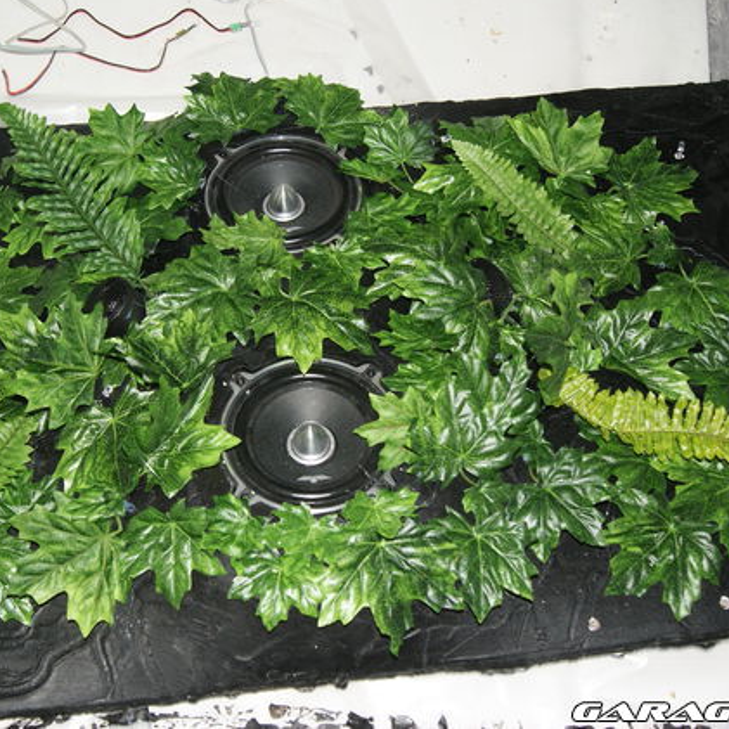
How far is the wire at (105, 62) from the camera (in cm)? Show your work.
Endpoints: (0, 72), (183, 37)
Real size ≈ 22.1 cm
Apparent size = √((183 − 0)² + (72 − 37)²) = 186 px
Focal length ≈ 1200 px
Depth = focal length × real size ÷ apparent size = 1200 × 22.1 ÷ 186 = 142.6 cm
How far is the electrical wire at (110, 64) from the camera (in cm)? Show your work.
Endpoints: (0, 72), (185, 35)
Real size ≈ 22.4 cm
Apparent size = √((185 − 0)² + (72 − 35)²) = 189 px
Depth = focal length × real size ÷ apparent size = 1200 × 22.4 ÷ 189 = 142.2 cm
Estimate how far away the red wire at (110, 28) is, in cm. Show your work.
Endpoints: (17, 38), (235, 31)
Real size ≈ 26.7 cm
Apparent size = √((235 − 17)² + (38 − 31)²) = 218 px
Depth = focal length × real size ÷ apparent size = 1200 × 26.7 ÷ 218 = 147.0 cm
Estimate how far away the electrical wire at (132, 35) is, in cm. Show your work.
Endpoints: (18, 35), (244, 28)
Real size ≈ 27.5 cm
Apparent size = √((244 − 18)² + (35 − 28)²) = 226 px
Depth = focal length × real size ÷ apparent size = 1200 × 27.5 ÷ 226 = 146.0 cm
